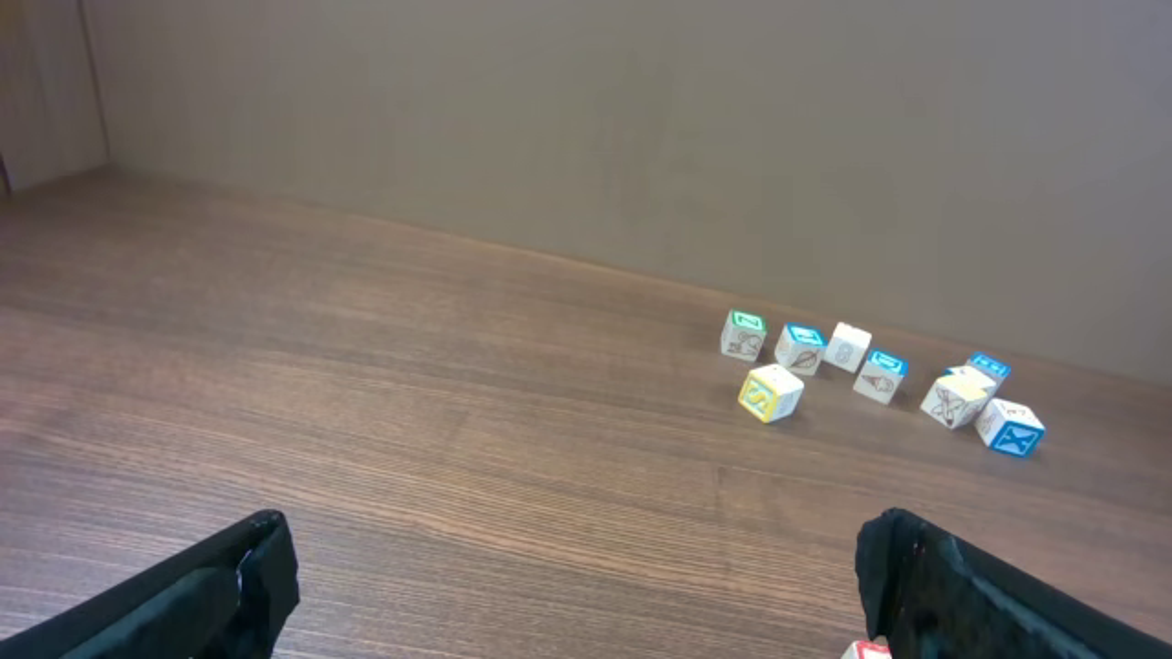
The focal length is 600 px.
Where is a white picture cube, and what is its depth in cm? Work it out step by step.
Location: (799, 350)
Endpoints: (779, 342), (822, 356)
Span in pixels = √((822 − 779)² + (356 − 342)²) = 45 px
True span ≈ 3.7 cm
Distance = focal length × true span / span in pixels = 600 × 3.7 / 45 = 49.3 cm
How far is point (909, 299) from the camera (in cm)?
61.8
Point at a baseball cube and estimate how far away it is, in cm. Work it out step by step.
Location: (746, 330)
Endpoints: (737, 358), (750, 314)
Span in pixels = √((750 − 737)² + (358 − 314)²) = 46 px
True span ≈ 3.9 cm
Distance = focal length × true span / span in pixels = 600 × 3.9 / 46 = 50.9 cm
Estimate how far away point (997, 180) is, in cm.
55.3
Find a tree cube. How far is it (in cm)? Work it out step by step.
Location: (771, 392)
Endpoints: (748, 378), (793, 408)
Span in pixels = √((793 − 748)² + (408 − 378)²) = 54 px
True span ≈ 4.0 cm
Distance = focal length × true span / span in pixels = 600 × 4.0 / 54 = 44.4 cm
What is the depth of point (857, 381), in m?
0.499
